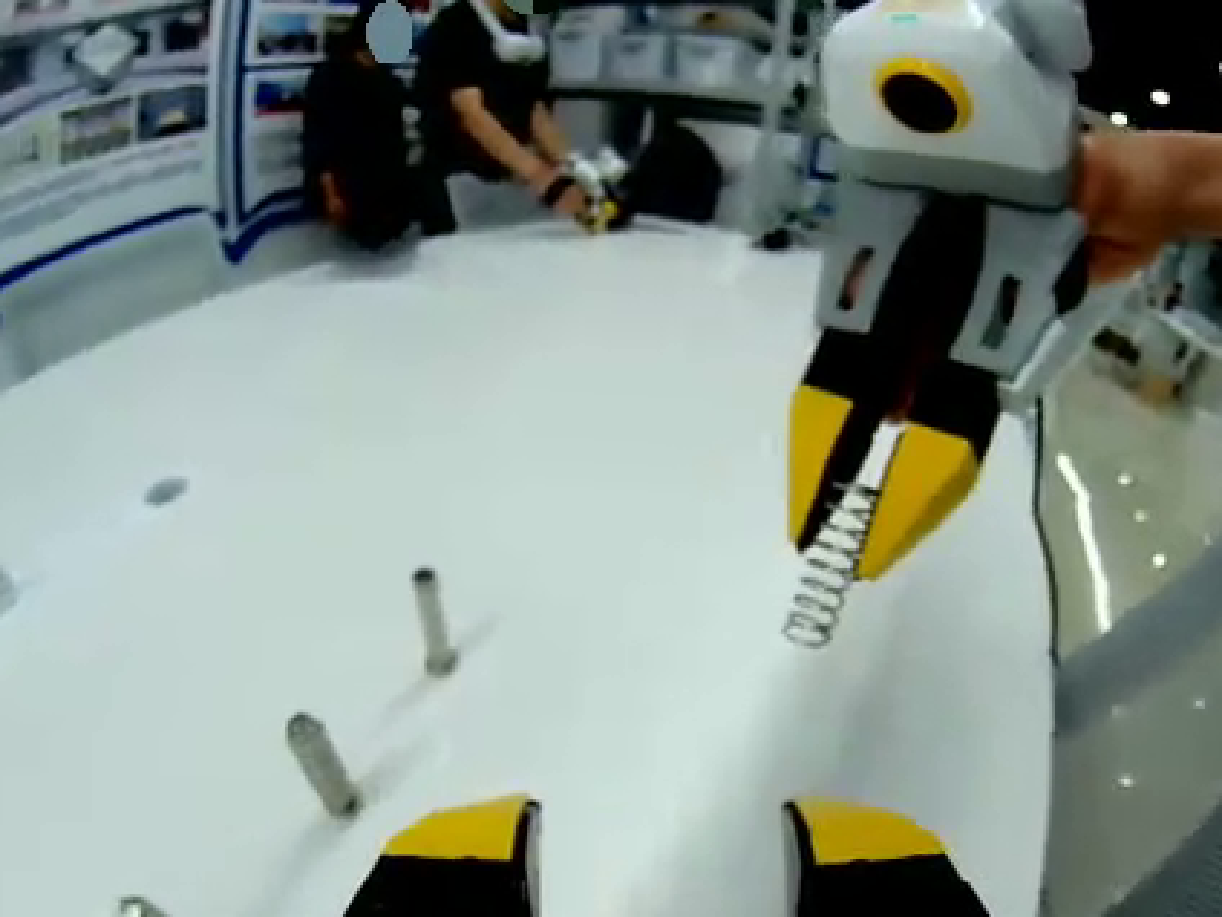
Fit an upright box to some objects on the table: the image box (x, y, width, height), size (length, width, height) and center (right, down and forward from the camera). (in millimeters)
1. metal cylindrical pin: [285, 712, 75, 104], [16, 10, 56], [-109, 114, 189] mm
2. metal cylindrical pin: [412, 568, 46, 107], [15, 7, 56], [-80, 76, 261] mm

